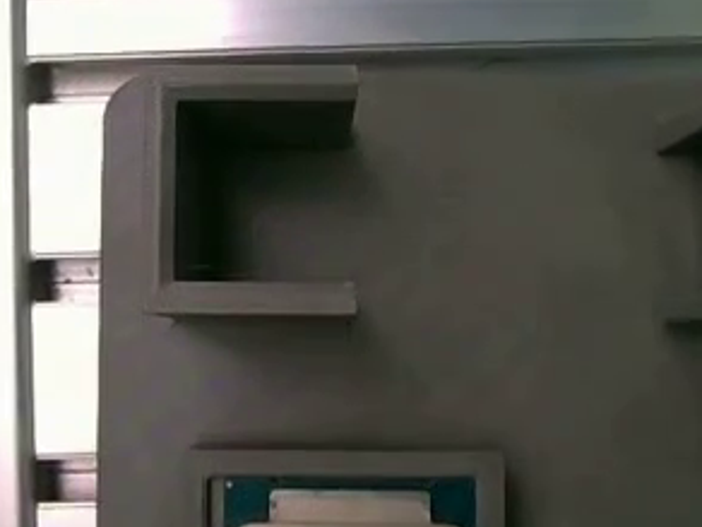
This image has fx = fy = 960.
the grey fixture at (595, 429) camera range: 18.5 cm
the grey fixture at (595, 429) distance from the surface at (448, 403): 2.9 cm
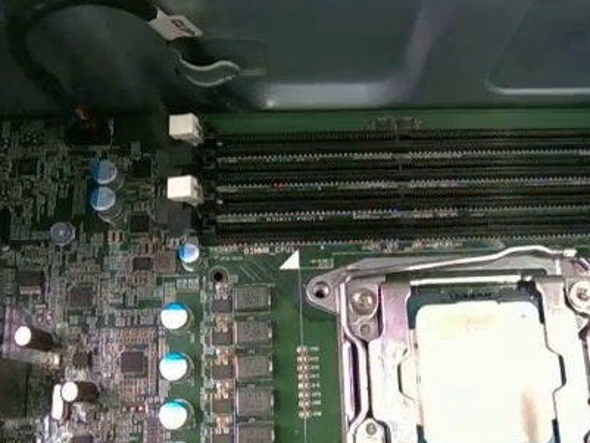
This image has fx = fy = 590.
the surface at (528, 423) camera range: 16.6 cm
the cpu at (487, 371) distance from the motherboard at (111, 343): 11.6 cm
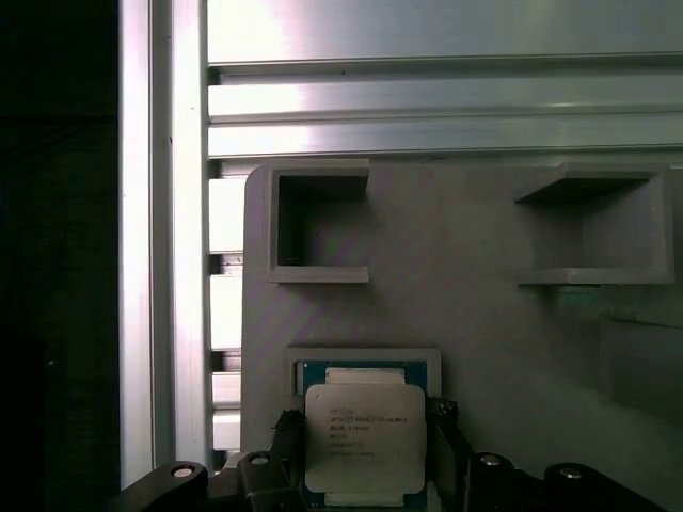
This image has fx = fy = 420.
the small square silver-topped cpu at (365, 446) camera range: 14.7 cm
the small square silver-topped cpu at (365, 446) distance from the grey plastic fixture at (480, 341): 6.0 cm
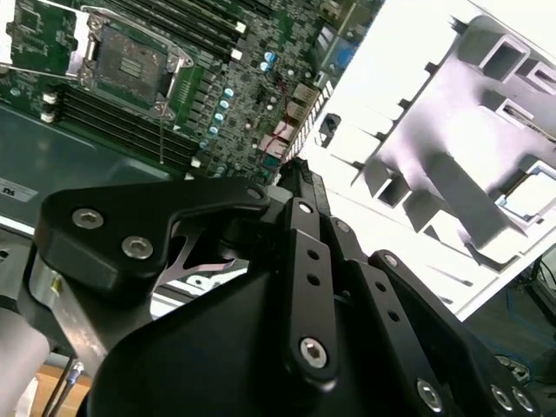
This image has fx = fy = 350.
the surface at (552, 265) camera range: 132.9 cm
the socket at (131, 61) distance from the cpu at (530, 195): 43.2 cm
